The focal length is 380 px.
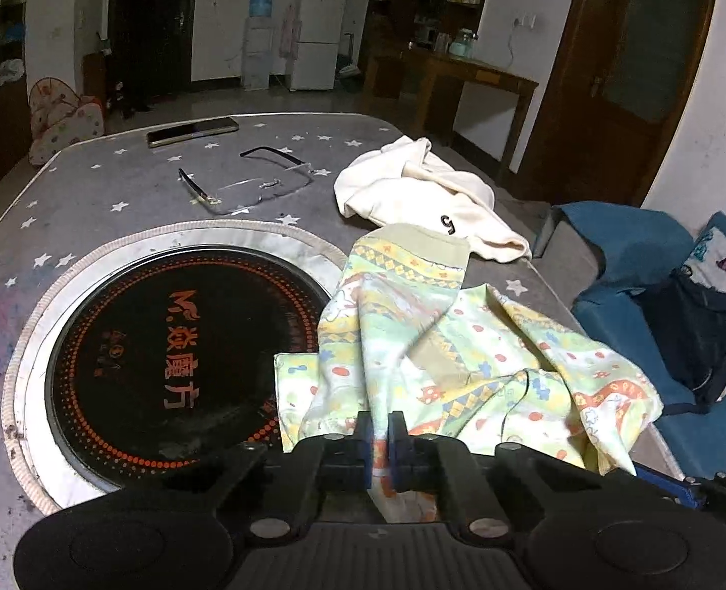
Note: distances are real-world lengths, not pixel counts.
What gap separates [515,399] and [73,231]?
46.4cm

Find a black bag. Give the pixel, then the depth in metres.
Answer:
(701, 338), 0.661 metres

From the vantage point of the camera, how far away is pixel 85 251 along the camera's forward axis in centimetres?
31.0

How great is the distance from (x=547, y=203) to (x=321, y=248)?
2305 mm

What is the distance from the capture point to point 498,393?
18.8 centimetres

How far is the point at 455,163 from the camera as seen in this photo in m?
2.522

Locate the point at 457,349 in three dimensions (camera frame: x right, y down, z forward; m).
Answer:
(0.060, 0.034, 0.233)

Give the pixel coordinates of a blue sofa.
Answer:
[625, 256]

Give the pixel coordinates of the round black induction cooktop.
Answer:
(175, 357)

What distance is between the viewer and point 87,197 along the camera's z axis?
0.390 m

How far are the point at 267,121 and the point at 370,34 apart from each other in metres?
4.117

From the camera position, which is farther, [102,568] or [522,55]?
[522,55]

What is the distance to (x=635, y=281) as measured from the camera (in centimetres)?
90.1

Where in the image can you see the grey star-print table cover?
(124,196)

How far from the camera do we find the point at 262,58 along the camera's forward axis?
362.7 centimetres

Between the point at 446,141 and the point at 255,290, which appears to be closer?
the point at 255,290

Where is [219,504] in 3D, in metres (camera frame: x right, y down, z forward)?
(-0.029, 0.040, 0.061)

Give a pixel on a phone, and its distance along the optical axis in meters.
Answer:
(193, 132), 0.564 meters

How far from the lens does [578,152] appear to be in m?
1.875

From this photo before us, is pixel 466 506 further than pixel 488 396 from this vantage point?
No

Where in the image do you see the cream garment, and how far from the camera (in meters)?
(422,191), 0.377 meters

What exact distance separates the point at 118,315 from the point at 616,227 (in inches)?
44.17

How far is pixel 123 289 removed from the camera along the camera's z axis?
11.01 inches
